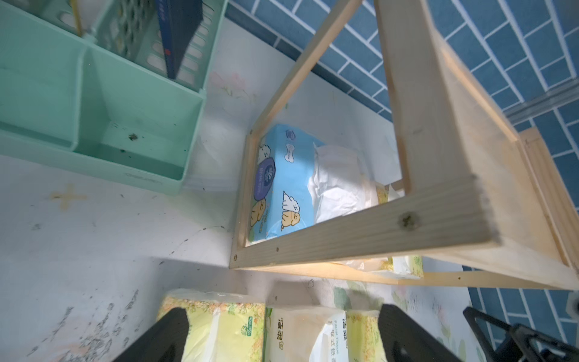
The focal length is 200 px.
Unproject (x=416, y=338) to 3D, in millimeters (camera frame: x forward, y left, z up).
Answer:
(68, -45, -46)

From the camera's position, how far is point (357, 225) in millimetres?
94

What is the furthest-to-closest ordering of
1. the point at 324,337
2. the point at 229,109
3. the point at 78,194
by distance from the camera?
the point at 229,109 > the point at 324,337 > the point at 78,194

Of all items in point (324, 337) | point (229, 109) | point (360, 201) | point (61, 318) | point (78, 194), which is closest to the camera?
point (61, 318)

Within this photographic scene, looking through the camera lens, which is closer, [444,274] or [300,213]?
[300,213]

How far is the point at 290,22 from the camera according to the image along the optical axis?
14.95 inches

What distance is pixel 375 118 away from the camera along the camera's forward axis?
53.0cm

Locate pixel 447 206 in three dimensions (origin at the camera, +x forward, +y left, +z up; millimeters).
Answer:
(65, -53, -4)

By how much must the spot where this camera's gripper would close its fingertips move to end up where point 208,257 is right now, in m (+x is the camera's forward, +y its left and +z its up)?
(0.137, 0.085, -0.018)

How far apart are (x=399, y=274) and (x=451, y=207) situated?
28.3cm

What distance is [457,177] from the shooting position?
0.065 m

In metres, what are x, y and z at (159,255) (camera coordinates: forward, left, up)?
(0.209, 0.127, -0.059)

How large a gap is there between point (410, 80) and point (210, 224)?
22.6cm

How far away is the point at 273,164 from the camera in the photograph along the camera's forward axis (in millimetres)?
226

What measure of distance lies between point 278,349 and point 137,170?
0.211m

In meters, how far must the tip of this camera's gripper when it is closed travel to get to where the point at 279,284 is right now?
0.183

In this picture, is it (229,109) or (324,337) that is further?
(229,109)

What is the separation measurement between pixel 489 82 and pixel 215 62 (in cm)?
63.3

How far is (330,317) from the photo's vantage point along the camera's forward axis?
0.233 m

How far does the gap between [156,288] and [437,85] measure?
0.836 ft

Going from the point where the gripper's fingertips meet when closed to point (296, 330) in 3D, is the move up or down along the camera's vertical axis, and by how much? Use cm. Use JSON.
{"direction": "down", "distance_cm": 8.1}

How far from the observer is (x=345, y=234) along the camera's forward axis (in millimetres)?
99

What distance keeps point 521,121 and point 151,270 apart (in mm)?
867

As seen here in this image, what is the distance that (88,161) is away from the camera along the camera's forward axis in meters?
0.171

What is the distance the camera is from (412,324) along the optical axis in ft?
0.248

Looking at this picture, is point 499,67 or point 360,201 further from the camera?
point 499,67

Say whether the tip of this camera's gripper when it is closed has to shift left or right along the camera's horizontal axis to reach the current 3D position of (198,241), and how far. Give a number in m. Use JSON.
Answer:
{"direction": "left", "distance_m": 0.097}
